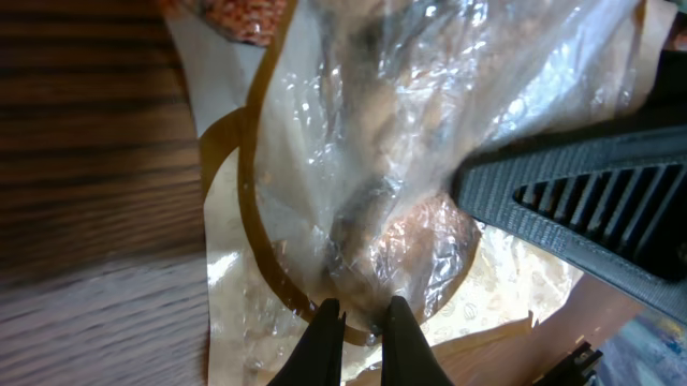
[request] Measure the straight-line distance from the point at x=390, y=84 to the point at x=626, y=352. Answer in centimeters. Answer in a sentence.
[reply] The actual distance between the point at x=390, y=84 and the point at x=626, y=352 is close to 98.3 centimeters.
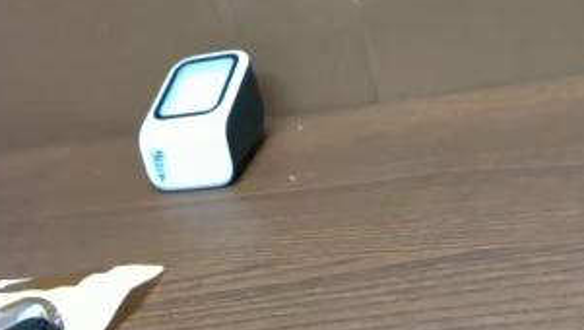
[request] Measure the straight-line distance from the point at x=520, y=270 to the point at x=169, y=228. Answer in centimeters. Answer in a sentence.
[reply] The actual distance between the point at x=520, y=270 and the point at x=169, y=228 is close to 29.8 centimeters.
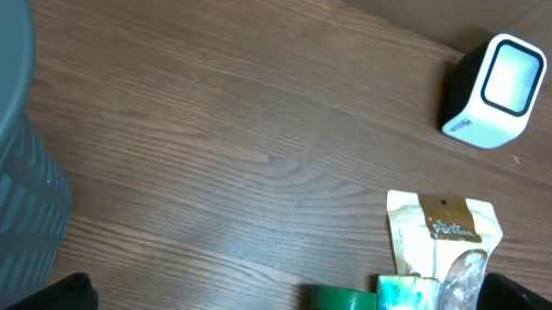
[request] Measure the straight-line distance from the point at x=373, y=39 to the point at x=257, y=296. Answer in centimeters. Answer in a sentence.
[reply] The actual distance between the point at x=373, y=39 and the point at x=257, y=296 is close to 37.7 centimeters.
